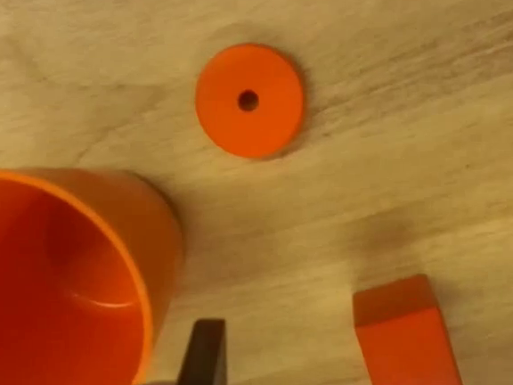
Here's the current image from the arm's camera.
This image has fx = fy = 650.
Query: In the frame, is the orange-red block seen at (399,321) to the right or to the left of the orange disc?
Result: Right
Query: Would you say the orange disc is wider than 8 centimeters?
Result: No
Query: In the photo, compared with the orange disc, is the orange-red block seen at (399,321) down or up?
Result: Down
